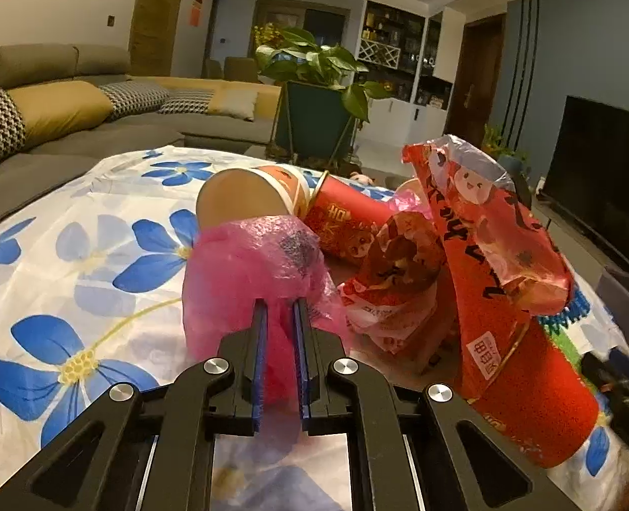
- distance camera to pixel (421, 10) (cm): 349.6
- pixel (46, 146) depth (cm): 84.8
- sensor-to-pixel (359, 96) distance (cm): 49.4
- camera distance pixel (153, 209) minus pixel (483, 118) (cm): -279.6
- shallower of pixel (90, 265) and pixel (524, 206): pixel (524, 206)
